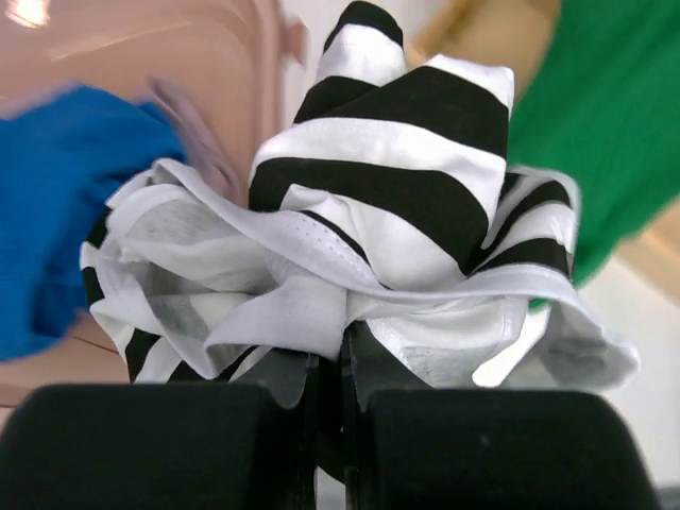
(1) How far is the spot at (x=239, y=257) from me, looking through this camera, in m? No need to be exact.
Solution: approx. 0.14 m
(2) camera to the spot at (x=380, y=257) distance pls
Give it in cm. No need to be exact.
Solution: approx. 13 cm
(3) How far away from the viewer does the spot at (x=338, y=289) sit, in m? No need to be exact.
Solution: approx. 0.11 m
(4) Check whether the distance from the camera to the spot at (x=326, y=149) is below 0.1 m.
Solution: no
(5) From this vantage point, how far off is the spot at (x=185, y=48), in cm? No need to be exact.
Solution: approx. 43 cm
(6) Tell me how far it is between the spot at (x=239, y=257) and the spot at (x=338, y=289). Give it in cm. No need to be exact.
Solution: approx. 5 cm
